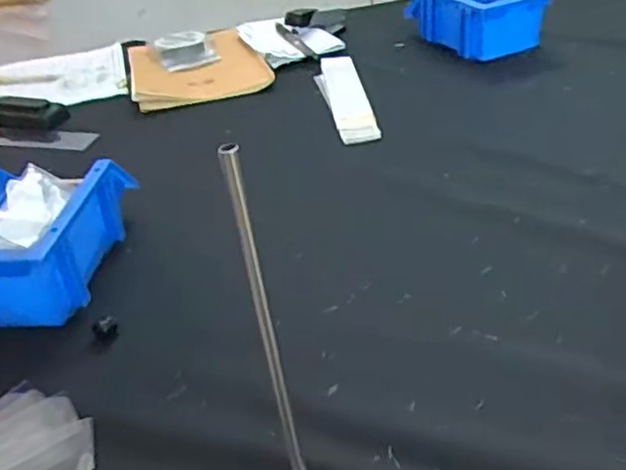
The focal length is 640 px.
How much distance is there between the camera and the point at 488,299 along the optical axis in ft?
1.600

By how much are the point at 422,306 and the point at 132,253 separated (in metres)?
0.259

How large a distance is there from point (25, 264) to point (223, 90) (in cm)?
47.0

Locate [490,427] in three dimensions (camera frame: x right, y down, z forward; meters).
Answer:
(0.109, 0.118, 0.395)

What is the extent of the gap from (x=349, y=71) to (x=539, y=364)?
53.0cm

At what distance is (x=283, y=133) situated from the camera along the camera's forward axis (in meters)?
0.743

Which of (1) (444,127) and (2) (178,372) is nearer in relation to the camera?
(2) (178,372)

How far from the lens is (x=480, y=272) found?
512 mm

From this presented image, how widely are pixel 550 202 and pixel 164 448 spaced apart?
383 millimetres

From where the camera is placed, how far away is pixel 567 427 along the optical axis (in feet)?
1.273

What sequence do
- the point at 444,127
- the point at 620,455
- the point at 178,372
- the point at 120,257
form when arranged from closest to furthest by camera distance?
the point at 620,455 < the point at 178,372 < the point at 120,257 < the point at 444,127

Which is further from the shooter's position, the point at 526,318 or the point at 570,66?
the point at 570,66

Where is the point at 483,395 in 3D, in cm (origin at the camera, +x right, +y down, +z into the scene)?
(11.0, 10.4, 41.5)

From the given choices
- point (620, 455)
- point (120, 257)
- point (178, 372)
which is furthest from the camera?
point (120, 257)

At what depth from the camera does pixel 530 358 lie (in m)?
0.435

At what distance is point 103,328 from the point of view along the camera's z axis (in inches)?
19.03

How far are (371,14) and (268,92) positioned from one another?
0.971 feet

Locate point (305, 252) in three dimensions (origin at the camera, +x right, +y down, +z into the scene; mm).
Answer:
(-6, 14, 546)

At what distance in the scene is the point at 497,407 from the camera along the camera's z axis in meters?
0.406

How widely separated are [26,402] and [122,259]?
0.532 feet

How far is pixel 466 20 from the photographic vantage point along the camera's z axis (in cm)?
83.3

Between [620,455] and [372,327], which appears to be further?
[372,327]

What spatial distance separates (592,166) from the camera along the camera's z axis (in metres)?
0.619
